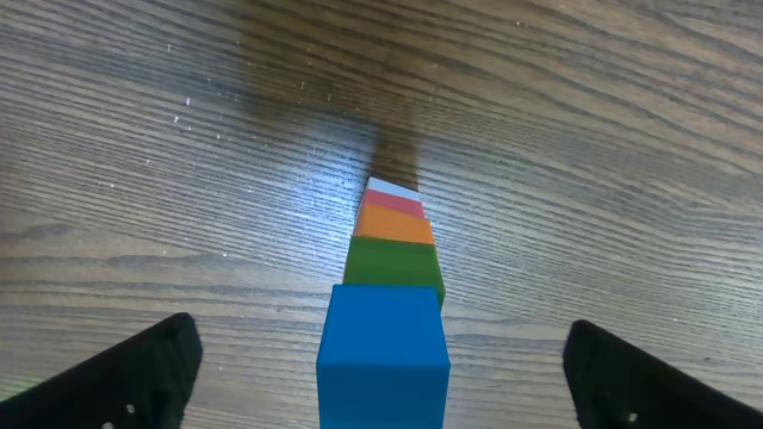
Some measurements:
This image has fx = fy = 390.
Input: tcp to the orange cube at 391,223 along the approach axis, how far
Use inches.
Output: 1.7 in
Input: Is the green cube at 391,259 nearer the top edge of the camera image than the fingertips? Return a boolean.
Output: true
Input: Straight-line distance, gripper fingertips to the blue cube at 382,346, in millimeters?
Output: 9 mm
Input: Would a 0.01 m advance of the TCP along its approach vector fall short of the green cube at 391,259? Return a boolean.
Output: true
